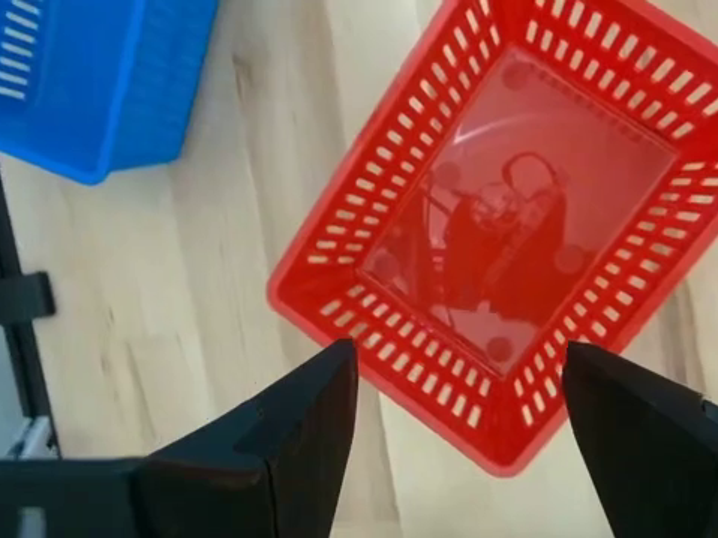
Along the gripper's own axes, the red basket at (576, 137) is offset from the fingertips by 5.6 cm to the right, 3.8 cm up and 12.2 cm forward.
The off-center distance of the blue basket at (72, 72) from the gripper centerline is 19.2 cm to the left.
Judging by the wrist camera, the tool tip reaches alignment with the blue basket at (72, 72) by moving up.
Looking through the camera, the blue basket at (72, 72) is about 24.8 cm away.
